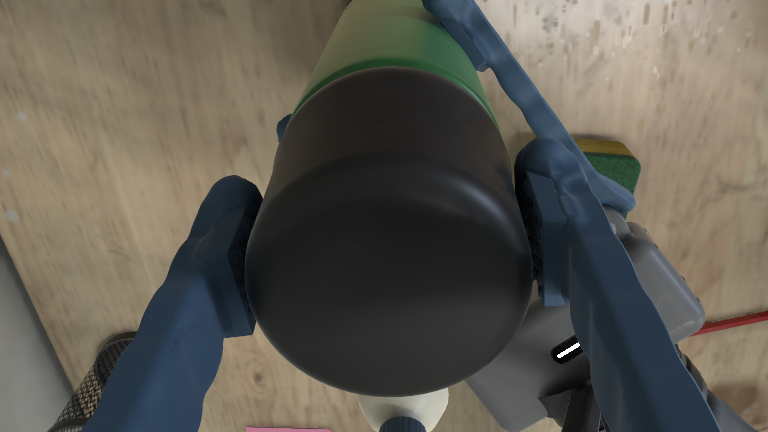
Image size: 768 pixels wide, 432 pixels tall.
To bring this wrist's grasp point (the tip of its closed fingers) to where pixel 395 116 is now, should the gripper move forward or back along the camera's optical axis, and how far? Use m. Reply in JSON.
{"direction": "back", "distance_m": 0.033}

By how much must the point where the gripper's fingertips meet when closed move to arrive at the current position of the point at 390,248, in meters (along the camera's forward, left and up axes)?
(-0.047, 0.001, -0.009)

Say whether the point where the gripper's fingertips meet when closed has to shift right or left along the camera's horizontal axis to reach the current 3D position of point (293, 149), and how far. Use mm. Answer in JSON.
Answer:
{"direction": "left", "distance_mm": 25}

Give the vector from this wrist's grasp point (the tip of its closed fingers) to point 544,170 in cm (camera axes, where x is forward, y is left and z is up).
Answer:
(-2.2, -4.0, 1.0)

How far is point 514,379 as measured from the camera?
25.6 centimetres

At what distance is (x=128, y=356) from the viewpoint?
11.5cm

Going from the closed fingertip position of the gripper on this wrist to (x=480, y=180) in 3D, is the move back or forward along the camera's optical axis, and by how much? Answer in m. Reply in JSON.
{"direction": "back", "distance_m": 0.047}

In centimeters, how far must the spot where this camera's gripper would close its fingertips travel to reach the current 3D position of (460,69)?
5.8

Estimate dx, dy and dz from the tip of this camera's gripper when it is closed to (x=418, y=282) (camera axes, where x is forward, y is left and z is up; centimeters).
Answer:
(-4.3, -0.6, -1.7)

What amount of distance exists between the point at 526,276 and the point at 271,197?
6.0 centimetres

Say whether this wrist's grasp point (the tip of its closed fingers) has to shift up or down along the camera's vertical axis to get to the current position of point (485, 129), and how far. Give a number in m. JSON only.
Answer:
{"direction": "up", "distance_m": 0.022}

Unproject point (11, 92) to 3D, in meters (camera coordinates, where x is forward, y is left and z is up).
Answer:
(0.392, 0.244, 0.081)

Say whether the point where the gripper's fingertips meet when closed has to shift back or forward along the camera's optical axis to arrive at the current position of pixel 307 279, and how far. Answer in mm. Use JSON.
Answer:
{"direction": "back", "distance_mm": 42}

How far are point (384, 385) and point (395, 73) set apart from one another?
0.085 m

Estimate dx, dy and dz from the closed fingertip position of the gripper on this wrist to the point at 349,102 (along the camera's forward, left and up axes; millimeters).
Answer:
(-20, 11, 28)

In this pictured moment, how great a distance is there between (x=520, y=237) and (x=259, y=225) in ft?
0.191

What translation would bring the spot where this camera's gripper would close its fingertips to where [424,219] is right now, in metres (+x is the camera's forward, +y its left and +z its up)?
(-0.050, -0.007, -0.002)

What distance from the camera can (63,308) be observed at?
0.477 m

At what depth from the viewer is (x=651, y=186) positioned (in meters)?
0.411

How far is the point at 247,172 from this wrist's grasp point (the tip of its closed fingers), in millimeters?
259
